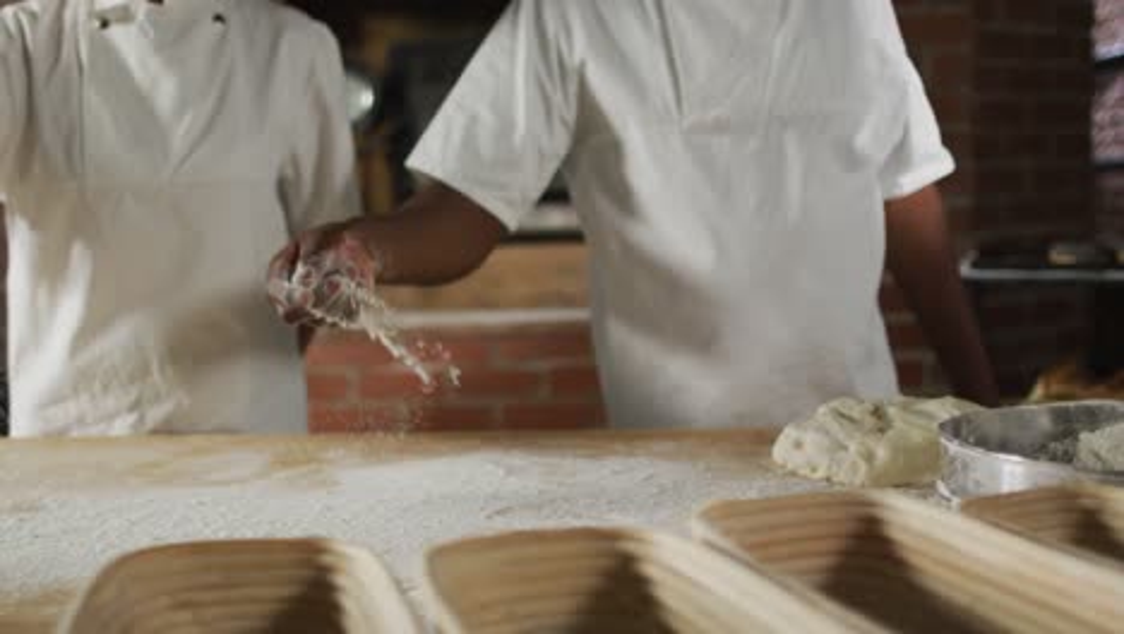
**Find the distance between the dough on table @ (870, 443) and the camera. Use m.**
2.43 metres

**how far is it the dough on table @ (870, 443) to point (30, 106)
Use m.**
1.46 metres

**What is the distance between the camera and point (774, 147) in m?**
2.96 metres

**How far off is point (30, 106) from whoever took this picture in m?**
3.01 metres

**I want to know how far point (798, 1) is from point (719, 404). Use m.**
0.65 metres

